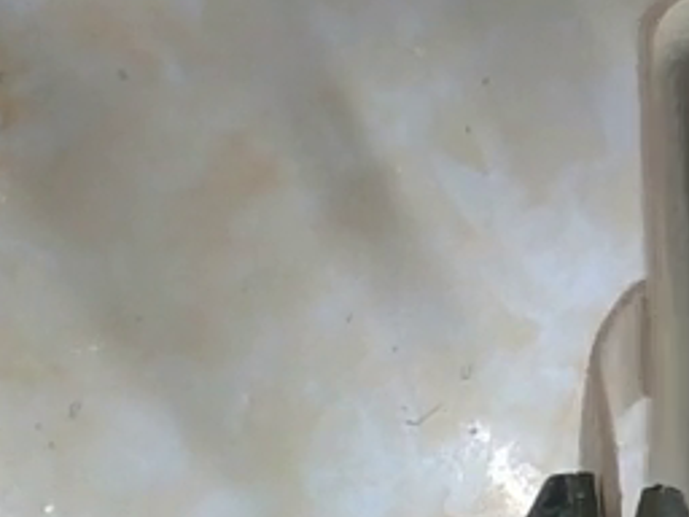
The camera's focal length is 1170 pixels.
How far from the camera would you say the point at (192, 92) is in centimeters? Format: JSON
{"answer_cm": 24.1}

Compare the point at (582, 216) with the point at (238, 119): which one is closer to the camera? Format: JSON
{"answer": "point at (238, 119)"}

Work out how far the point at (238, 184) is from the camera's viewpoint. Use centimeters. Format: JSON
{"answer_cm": 24.9}

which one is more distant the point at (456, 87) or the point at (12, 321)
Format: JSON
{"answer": "point at (456, 87)"}

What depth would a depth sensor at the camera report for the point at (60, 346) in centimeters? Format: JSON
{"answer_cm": 23.9}

